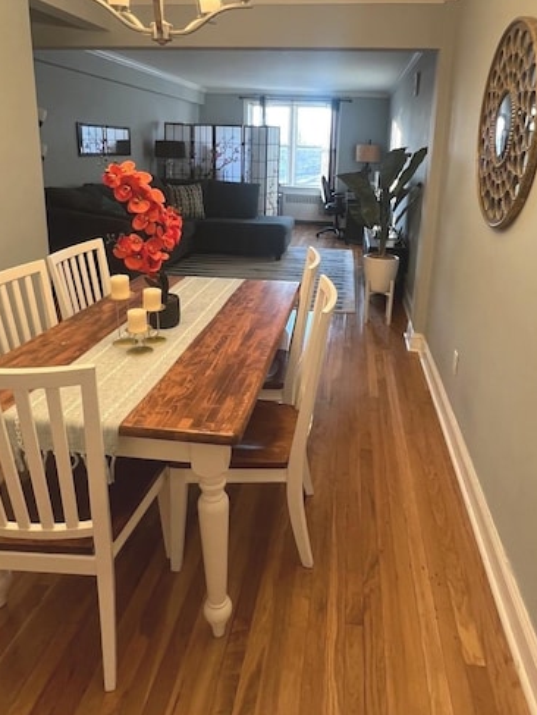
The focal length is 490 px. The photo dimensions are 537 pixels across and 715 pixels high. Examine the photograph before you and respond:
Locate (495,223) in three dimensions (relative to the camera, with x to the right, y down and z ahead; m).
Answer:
(0.89, -0.53, 1.80)

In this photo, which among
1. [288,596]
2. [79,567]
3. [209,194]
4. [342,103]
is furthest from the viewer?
[342,103]

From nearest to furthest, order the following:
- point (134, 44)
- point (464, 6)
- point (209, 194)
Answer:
point (464, 6) < point (134, 44) < point (209, 194)

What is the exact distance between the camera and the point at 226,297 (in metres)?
2.27

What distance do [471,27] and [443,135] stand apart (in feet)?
2.41

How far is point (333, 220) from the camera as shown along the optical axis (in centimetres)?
860

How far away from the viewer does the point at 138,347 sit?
1719 mm

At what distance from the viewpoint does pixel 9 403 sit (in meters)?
1.36

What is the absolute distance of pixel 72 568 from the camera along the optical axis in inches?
54.5

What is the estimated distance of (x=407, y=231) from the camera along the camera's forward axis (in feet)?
14.8

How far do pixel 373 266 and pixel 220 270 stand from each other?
215 cm

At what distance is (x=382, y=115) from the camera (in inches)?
317

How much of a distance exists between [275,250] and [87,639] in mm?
5041

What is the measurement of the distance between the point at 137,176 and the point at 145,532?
1.33 m

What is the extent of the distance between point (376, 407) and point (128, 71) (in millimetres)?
5581

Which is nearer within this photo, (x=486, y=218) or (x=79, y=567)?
(x=79, y=567)

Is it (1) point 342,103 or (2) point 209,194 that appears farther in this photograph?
(1) point 342,103

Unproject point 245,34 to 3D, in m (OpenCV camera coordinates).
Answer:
(-0.15, -2.14, 2.89)

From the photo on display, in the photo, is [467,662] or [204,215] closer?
[467,662]

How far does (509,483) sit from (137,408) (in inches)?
48.3

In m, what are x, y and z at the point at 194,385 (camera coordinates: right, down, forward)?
(-0.22, 0.06, 1.50)

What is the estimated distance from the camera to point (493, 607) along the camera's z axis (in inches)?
67.6

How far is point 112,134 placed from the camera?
581 centimetres
